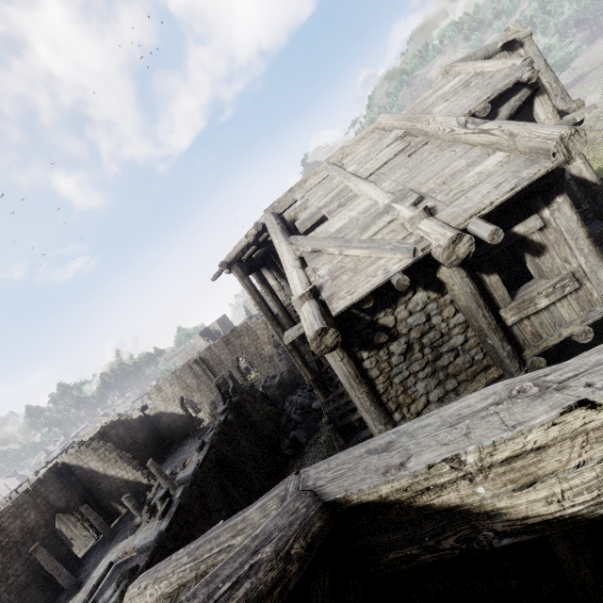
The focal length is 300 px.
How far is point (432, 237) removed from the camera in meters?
4.88

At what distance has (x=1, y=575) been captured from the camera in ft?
63.0

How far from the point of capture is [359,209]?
277 inches

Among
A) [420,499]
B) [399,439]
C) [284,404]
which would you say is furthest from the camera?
[284,404]

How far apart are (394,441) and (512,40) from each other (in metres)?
12.3

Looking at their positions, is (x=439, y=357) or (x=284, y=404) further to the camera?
(x=284, y=404)

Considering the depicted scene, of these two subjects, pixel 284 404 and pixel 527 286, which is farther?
pixel 284 404

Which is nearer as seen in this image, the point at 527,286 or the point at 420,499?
the point at 420,499

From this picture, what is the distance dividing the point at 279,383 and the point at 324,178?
16083mm

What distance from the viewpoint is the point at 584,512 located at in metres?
1.62

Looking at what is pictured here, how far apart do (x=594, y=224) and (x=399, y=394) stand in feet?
23.1

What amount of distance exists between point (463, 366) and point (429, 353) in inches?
26.7

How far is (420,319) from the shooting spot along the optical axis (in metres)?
5.69

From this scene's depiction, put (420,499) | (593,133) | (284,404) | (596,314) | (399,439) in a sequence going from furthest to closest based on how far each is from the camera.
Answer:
(593,133) > (284,404) > (596,314) > (399,439) > (420,499)

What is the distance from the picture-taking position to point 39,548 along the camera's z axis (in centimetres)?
1909

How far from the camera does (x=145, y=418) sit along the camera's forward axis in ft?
114

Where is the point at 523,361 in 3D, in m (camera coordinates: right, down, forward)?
(4.12, 1.11, 5.59)

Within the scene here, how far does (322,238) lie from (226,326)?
59525 millimetres

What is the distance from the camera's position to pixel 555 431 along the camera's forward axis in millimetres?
1572

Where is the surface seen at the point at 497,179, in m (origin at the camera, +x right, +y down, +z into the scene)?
(3.25, -2.02, 4.99)

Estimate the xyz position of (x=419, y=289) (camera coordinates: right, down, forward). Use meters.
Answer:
(2.20, -0.22, 5.60)

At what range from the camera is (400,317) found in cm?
571

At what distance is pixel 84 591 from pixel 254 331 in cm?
2134
